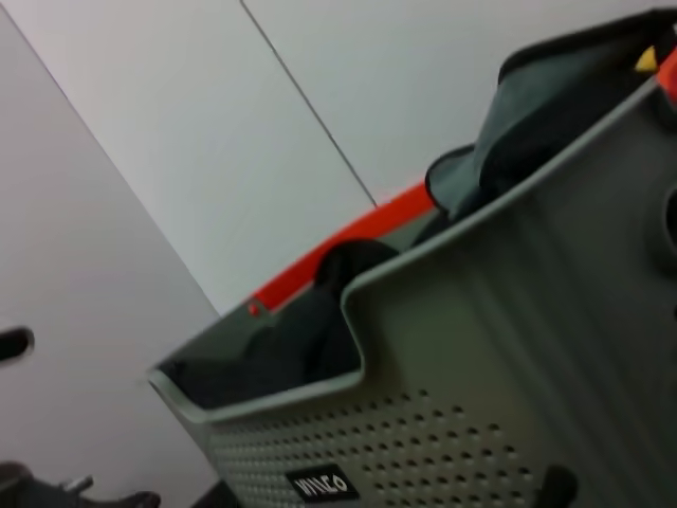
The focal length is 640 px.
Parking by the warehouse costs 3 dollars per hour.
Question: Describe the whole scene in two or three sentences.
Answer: A grey plastic bin with a red strip along its far rim is seen at a tilted angle, with dark fabric-like items inside it. Behind it are plain pale grey panels separated by thin dark lines. Some dark, blurry parts show at the lower left edge of the view.

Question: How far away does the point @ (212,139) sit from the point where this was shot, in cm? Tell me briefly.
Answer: About 68 centimetres.

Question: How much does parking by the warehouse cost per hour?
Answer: 3 dollars

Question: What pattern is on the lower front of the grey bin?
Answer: It has rows of small round dots or holes.

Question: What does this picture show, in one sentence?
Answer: It shows a tilted, close-up view of a grey plastic bin holding dark, soft-looking items in front of a pale panelled surface.

